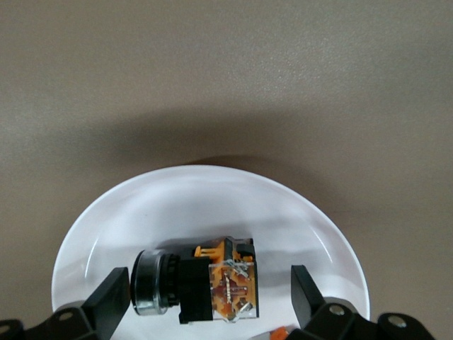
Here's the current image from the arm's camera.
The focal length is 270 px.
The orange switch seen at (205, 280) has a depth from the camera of 5.6 inches.
